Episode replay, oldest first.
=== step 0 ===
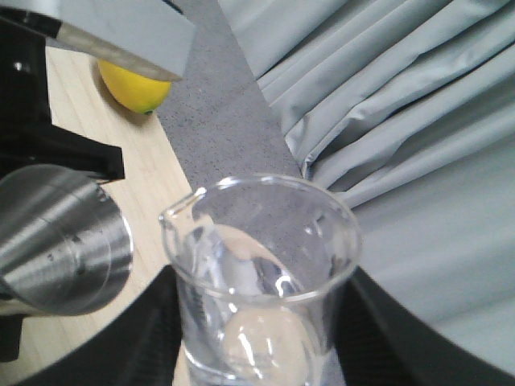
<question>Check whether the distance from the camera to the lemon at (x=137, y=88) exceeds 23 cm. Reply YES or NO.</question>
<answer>YES</answer>
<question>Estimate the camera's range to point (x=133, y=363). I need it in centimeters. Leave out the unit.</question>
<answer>6.9</answer>
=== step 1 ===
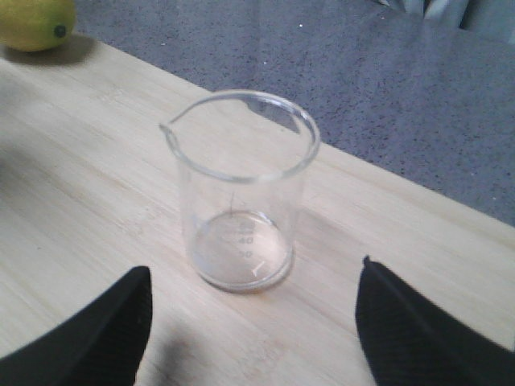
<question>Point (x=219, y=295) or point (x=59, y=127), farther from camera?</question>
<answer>point (x=59, y=127)</answer>
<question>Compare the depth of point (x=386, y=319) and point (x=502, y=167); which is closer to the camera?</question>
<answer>point (x=386, y=319)</answer>
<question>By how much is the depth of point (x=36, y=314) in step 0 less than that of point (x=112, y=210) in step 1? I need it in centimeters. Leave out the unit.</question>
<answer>5.6</answer>
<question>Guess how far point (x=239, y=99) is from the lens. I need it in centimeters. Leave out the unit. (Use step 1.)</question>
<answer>15.3</answer>
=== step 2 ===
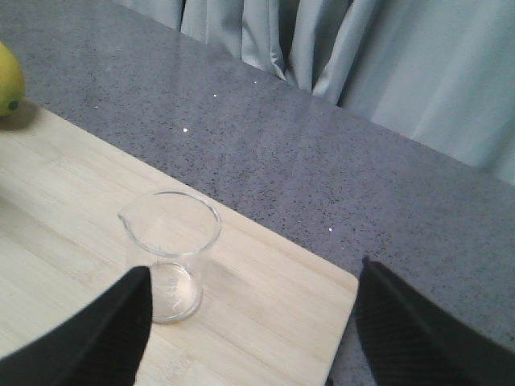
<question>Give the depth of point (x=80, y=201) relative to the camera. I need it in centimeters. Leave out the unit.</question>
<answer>28.5</answer>
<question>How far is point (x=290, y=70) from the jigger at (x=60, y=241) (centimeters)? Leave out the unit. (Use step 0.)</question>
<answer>62.2</answer>
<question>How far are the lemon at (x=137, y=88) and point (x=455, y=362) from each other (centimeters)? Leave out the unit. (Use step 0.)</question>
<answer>34.0</answer>
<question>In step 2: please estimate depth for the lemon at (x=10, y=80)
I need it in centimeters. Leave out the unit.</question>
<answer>31.1</answer>
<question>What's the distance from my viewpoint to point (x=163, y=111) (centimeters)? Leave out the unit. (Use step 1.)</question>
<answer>24.5</answer>
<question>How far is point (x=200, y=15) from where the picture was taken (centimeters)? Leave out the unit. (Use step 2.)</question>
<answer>62.3</answer>
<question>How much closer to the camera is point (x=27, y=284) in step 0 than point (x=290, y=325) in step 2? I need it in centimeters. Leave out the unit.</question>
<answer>12.0</answer>
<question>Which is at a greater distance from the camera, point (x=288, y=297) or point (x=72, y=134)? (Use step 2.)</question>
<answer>point (x=72, y=134)</answer>
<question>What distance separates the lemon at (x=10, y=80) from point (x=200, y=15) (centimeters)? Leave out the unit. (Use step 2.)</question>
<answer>37.6</answer>
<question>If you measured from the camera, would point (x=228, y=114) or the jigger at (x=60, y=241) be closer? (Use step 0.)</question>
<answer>jigger at (x=60, y=241)</answer>
